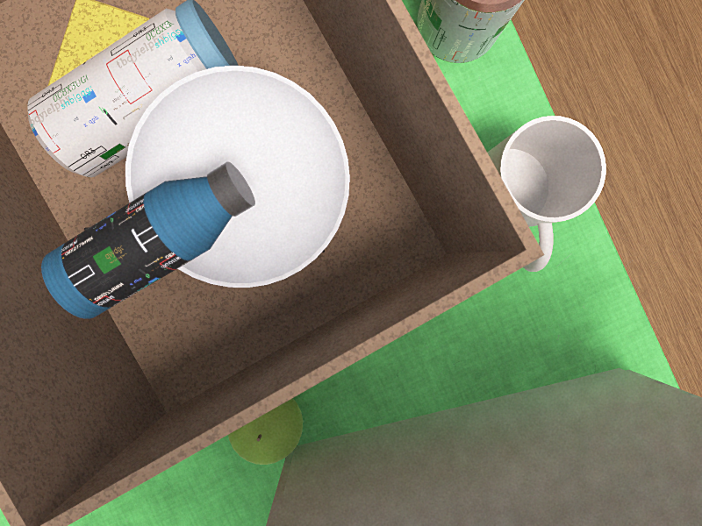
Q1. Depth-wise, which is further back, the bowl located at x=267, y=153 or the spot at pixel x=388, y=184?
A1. the spot at pixel x=388, y=184

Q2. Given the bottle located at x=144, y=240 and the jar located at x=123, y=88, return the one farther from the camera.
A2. the jar

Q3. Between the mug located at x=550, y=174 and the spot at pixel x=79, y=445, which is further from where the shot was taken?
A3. the mug located at x=550, y=174

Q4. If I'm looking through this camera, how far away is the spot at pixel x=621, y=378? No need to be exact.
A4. 475 mm

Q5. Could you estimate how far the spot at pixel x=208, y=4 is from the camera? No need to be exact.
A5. 494 mm

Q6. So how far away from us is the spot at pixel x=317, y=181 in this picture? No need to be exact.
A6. 401 mm

